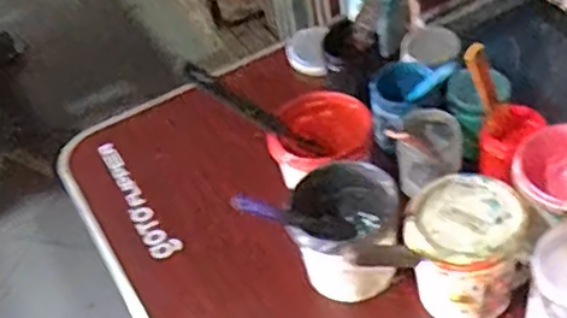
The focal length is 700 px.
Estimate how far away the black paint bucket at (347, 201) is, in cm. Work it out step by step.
Edges: (342, 160), (342, 303)
Real size ≈ 17.1 cm
Size in the image = 303 - 160 = 143 px
Distance from the camera = focal length · real size / size in the image = 700 · 17.1 / 143 = 83.7 cm
